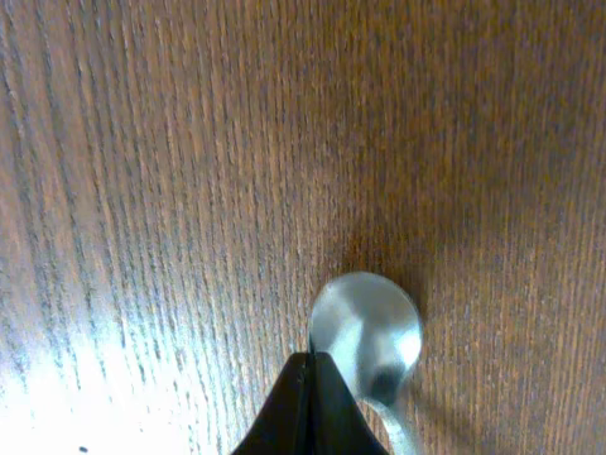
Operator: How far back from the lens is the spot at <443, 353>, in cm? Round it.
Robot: Somewhere near 11 centimeters.
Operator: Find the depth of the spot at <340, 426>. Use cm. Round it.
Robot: Maybe 6 centimeters.
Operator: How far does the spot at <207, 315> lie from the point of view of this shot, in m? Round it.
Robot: I'd estimate 0.10 meters.
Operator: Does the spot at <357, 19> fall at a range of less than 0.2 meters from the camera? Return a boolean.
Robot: True
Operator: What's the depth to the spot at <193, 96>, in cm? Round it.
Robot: Roughly 8 centimeters from the viewpoint.
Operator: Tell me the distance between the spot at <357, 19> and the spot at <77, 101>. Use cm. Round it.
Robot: Close to 6 centimeters.
